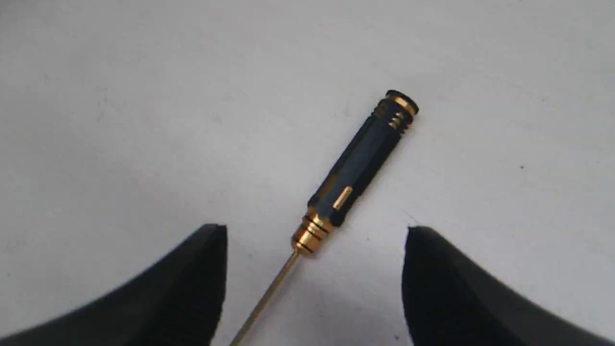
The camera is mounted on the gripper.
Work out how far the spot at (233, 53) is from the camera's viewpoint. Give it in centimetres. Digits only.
23.8
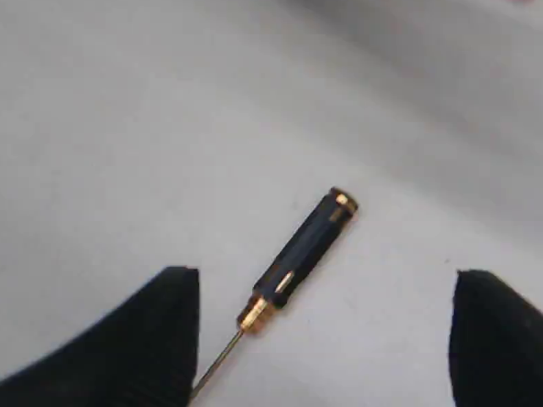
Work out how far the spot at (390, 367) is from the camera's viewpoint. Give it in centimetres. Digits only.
30.0
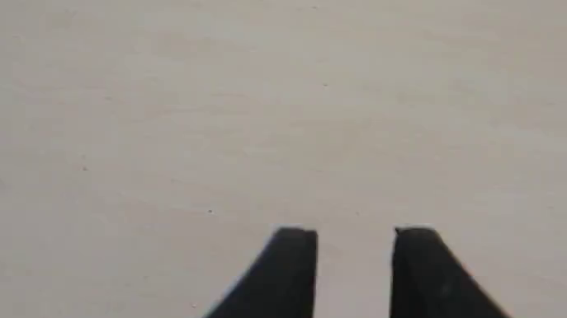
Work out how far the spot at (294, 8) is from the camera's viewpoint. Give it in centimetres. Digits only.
52.8
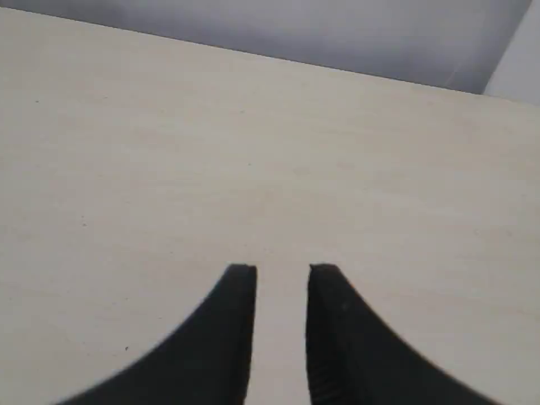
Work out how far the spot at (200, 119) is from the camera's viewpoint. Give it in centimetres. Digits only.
50.7
